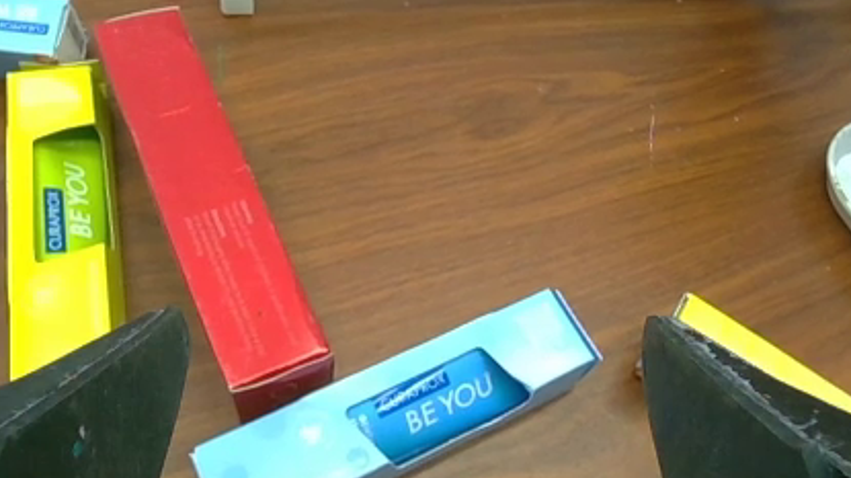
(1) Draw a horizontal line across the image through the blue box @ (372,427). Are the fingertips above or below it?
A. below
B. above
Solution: B.
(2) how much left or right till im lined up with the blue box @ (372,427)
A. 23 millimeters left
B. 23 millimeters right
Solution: A.
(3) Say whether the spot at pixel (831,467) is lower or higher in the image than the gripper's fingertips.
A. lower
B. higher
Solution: A.
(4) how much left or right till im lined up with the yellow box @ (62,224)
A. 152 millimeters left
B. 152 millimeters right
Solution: A.
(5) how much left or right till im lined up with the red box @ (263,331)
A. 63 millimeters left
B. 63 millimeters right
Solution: A.
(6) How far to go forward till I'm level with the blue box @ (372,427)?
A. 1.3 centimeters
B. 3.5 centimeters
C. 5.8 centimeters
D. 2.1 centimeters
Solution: C.
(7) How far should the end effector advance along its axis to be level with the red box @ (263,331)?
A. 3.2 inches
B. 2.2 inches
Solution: A.
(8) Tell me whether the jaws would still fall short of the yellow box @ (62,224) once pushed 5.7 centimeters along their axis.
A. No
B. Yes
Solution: B.
